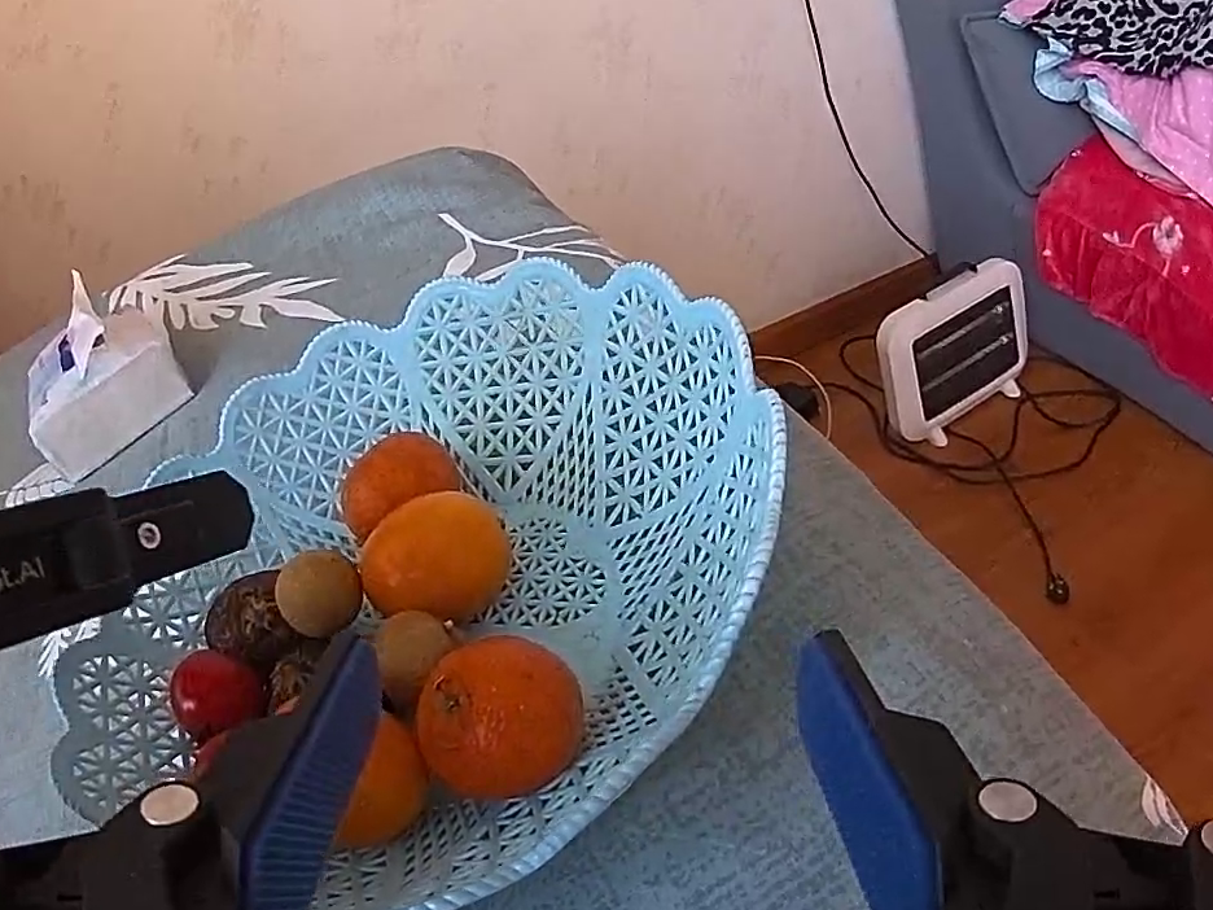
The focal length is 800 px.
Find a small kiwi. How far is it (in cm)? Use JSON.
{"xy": [319, 599], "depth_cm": 20.9}
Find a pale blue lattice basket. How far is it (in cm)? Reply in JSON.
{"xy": [622, 434], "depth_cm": 23.7}
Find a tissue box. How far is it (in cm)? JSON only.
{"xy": [96, 399], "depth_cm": 37.5}
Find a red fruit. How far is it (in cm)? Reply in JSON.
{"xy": [211, 692], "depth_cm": 19.4}
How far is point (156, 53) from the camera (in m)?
0.949
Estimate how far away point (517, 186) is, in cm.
52.1
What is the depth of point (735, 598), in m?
0.135
